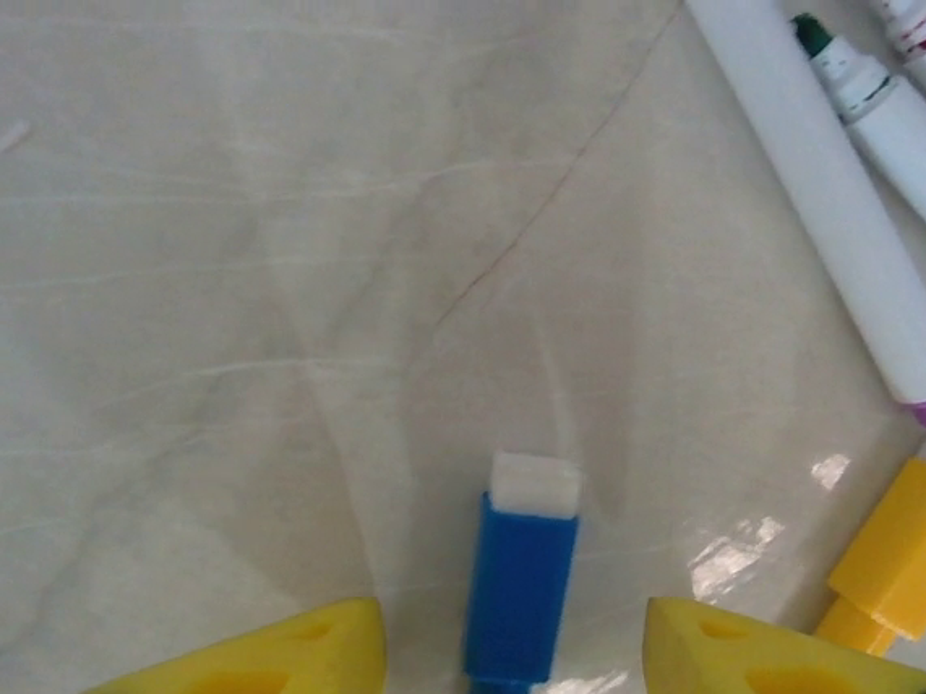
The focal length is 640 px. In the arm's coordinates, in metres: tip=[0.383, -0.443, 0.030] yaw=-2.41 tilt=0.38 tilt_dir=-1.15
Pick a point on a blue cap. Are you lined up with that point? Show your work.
Blue cap: at (519, 605)
Going straight down, the gripper lands at: (515, 632)
Error right in the image ≈ 0.000 m
Error up in the image ≈ 0.007 m
Image right, in the arm's axes = (cos(yaw), sin(yaw)) = (cos(-2.41), sin(-2.41)) = (-0.744, -0.668)
Image up, in the arm's axes = (-sin(yaw), cos(yaw)) = (0.668, -0.744)
Move = error right × image right + error up × image up = 0.000 × (-0.744, -0.668) + 0.007 × (0.668, -0.744) = (0.005, -0.005) m
New position = tip + move = (0.383, -0.443) + (0.005, -0.005) = (0.388, -0.448) m
Length of the move = √(0.005² + (-0.005)²) = 0.007 m
Lined up (within 0.02 m)? 0.007 < 0.02, so yes
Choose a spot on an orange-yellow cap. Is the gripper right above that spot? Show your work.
Orange-yellow cap: at (917, 553)
Going straight down, the gripper lands at: (515, 632)
Error right in the image ≈ 0.059 m
Error up in the image ≈ 0.012 m
Image right, in the arm's axes = (cos(yaw), sin(yaw)) = (cos(-2.41), sin(-2.41)) = (-0.744, -0.668)
Image up, in the arm's axes = (-sin(yaw), cos(yaw)) = (0.668, -0.744)
Move = error right × image right + error up × image up = 0.059 × (-0.744, -0.668) + 0.012 × (0.668, -0.744) = (-0.036, -0.048) m
New position = tip + move = (0.383, -0.443) + (-0.036, -0.048) = (0.347, -0.491) m
Length of the move = √((-0.036)² + (-0.048)²) = 0.060 m
Lined up (within 0.02 m)? 0.060 ≥ 0.02, so no
